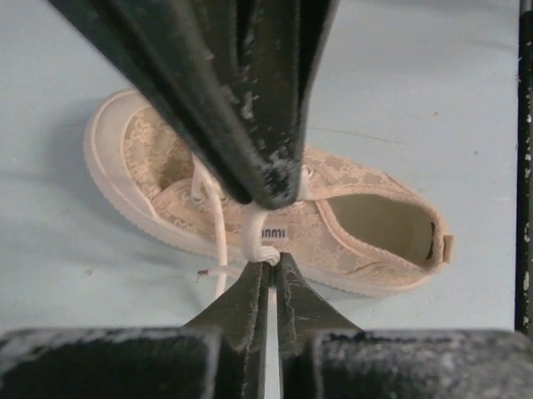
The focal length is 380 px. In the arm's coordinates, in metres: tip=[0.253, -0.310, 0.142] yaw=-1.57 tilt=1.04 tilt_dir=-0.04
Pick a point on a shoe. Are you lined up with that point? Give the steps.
Shoe: pixel (361, 232)
Where the gripper would land, going straight down: (263, 266)
Offset right in the picture ~ 0.056 m
Offset up in the picture ~ 0.018 m
Picture right, in the arm's axes = (cos(yaw), sin(yaw)) = (cos(-1.57), sin(-1.57)) = (0.001, -1.000)
Picture up, in the arm's axes = (-sin(yaw), cos(yaw)) = (1.000, 0.001)
Move = offset right * picture right + offset up * picture up = 0.056 * (0.001, -1.000) + 0.018 * (1.000, 0.001) = (0.018, -0.056) m
Target = tip + move = (0.253, -0.310) + (0.018, -0.056) = (0.271, -0.366) m
Length of the move = sqrt(0.018**2 + (-0.056)**2) = 0.059 m
Lined up (within 0.02 m)? 0.059 >= 0.02, so no
